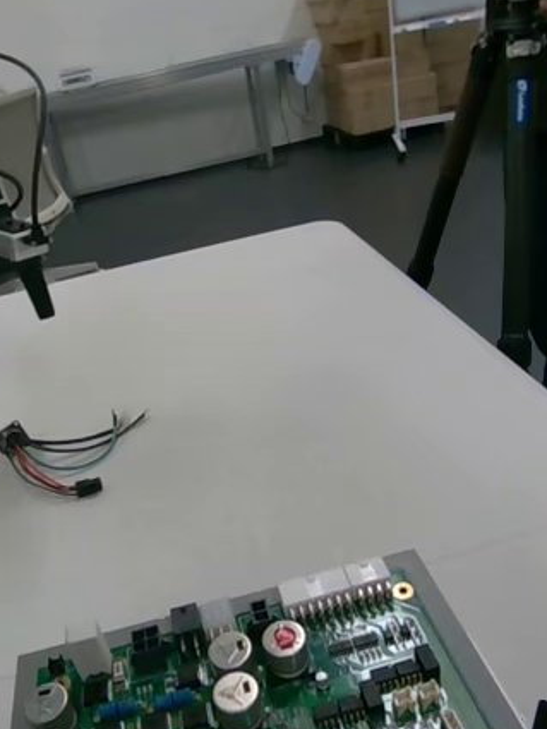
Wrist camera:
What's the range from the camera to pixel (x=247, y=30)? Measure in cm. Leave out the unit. 476.6
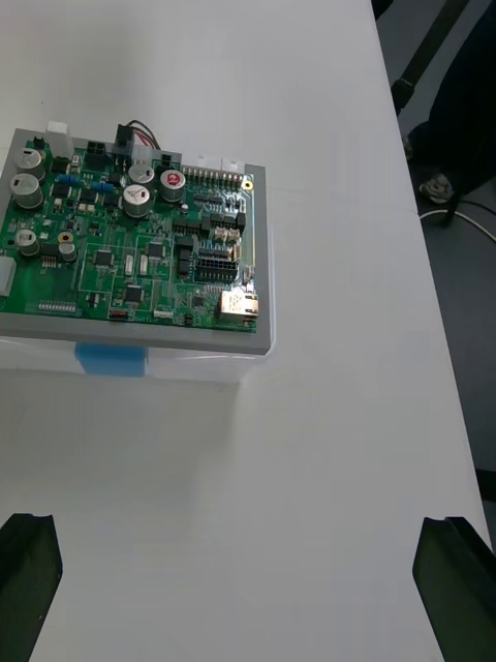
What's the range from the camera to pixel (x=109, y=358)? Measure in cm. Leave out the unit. 29.1
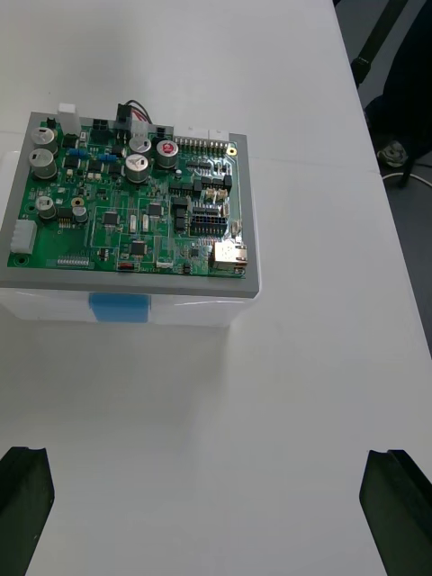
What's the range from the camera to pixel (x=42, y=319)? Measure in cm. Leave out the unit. 36.8
